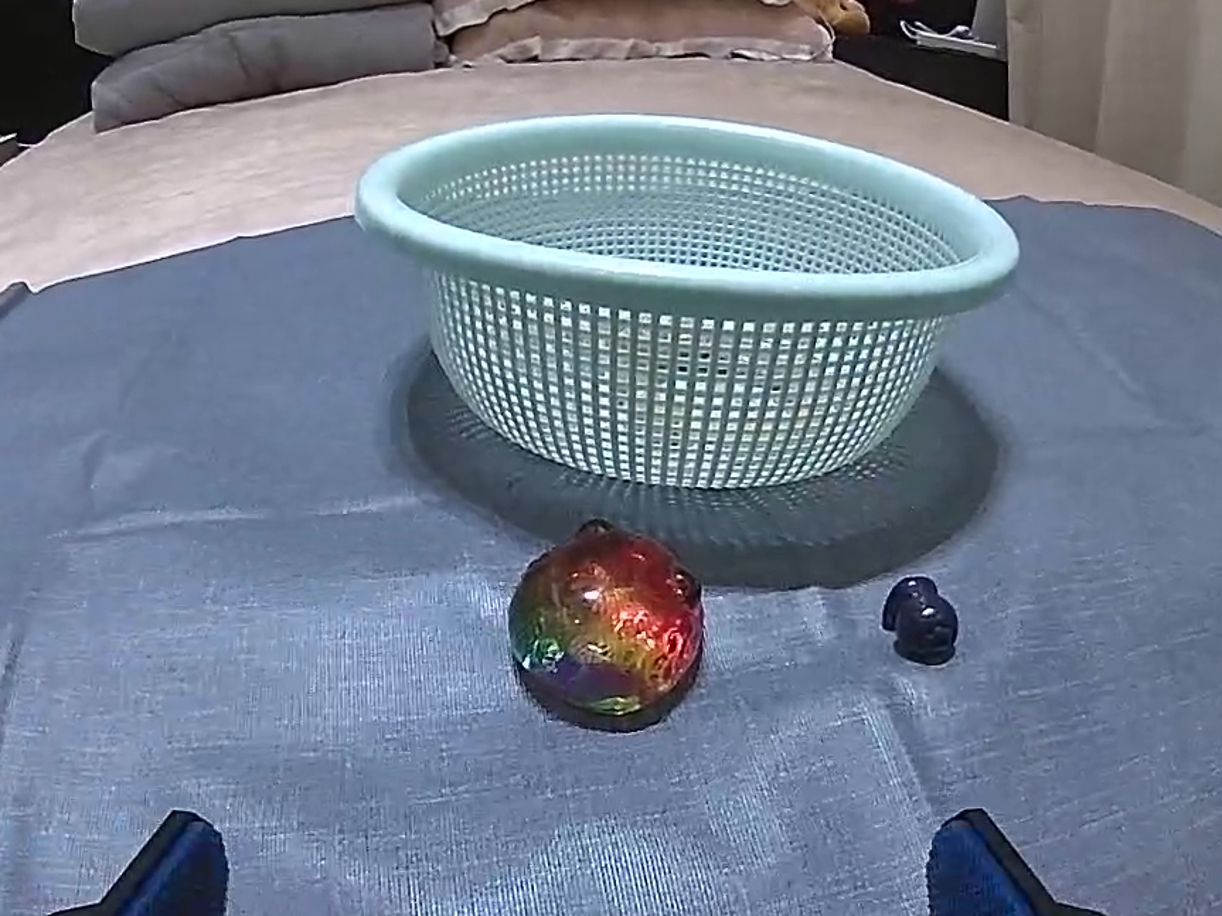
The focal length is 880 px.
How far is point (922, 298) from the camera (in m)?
0.180
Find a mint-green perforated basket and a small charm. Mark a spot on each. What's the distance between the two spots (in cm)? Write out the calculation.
Mint-green perforated basket: at (657, 300), depth: about 18.8 cm
Small charm: at (925, 619), depth: about 18.8 cm
Difference across the image: about 9.4 cm
Depth difference = 18.8 - 18.8 = 0.0 cm
Distance = sqrt(difference across the image^2 + depth difference^2) = sqrt(9.4^2 + 0.0^2) = 9.4 cm
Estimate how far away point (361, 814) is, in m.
0.166
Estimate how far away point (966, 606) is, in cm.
20.5
